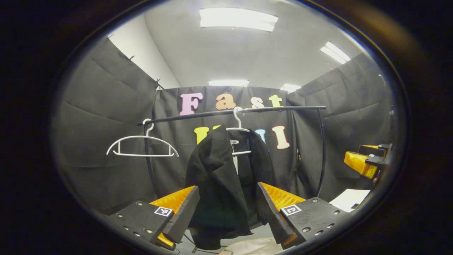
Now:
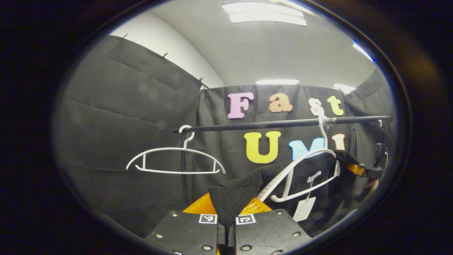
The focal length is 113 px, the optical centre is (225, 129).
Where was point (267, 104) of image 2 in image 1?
[214, 103]
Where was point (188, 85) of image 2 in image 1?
[146, 86]
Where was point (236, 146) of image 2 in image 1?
[188, 139]
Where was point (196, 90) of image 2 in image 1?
[153, 90]
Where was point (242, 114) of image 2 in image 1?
[192, 112]
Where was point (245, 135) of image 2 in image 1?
[195, 130]
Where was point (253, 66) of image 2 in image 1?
[208, 68]
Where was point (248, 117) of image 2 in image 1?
[197, 115]
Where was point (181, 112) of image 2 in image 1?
[139, 111]
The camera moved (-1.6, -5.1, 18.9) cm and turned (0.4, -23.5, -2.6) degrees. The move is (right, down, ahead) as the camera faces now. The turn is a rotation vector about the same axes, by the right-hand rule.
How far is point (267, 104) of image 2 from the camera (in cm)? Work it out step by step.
In image 1: (214, 103)
Lens distortion: too large to triangulate
Depth by eye ≈ 111.1 cm
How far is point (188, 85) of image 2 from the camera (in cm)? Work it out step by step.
In image 1: (146, 86)
Lens distortion: too large to triangulate
Depth by eye ≈ 121.7 cm
